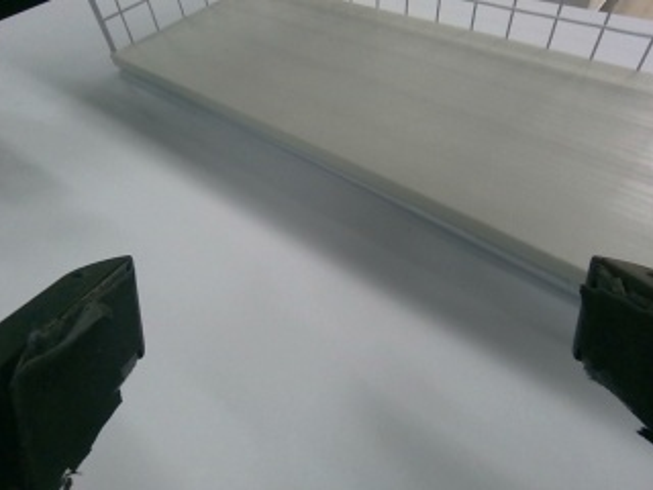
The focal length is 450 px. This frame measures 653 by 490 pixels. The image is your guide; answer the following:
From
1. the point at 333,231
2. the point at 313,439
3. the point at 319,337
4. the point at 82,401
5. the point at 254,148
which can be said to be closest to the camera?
the point at 82,401

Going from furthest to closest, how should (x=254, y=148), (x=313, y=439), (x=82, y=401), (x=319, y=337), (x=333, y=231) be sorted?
(x=254, y=148), (x=333, y=231), (x=319, y=337), (x=313, y=439), (x=82, y=401)

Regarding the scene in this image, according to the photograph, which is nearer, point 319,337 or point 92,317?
point 92,317

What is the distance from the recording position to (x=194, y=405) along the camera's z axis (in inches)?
6.45

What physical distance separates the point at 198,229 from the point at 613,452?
0.621 ft

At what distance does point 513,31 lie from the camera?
1.037 feet

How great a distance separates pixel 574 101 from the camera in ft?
0.779

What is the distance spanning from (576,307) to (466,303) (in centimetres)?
4.2

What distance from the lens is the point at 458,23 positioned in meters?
0.341

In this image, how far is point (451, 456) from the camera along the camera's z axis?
14.6 cm

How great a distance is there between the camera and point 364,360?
0.558 feet

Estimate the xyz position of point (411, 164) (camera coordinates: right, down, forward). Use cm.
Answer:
(4.1, -3.9, 21.5)

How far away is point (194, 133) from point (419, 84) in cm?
13.9

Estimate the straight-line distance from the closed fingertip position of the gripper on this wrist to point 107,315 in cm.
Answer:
5.9

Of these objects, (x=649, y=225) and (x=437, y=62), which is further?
(x=437, y=62)

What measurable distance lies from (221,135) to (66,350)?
0.736 feet

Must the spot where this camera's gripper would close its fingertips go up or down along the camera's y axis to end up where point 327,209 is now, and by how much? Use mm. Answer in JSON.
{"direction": "up", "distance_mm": 24}

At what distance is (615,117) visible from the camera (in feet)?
0.739

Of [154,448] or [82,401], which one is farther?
[154,448]

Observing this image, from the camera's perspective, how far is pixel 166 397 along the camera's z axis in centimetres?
16.7

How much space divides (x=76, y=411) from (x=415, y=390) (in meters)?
0.122

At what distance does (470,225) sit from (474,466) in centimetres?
9.4

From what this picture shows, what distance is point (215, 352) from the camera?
177 mm

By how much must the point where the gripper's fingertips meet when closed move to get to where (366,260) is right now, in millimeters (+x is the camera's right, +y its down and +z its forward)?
(11, 0, 88)

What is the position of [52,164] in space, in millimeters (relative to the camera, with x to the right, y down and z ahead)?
(-167, -49, 264)

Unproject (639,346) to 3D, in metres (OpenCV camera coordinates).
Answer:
(0.053, 0.017, 0.075)

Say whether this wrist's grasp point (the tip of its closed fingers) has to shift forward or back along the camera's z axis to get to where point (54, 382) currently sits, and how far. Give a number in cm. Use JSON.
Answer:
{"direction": "back", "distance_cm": 5.2}
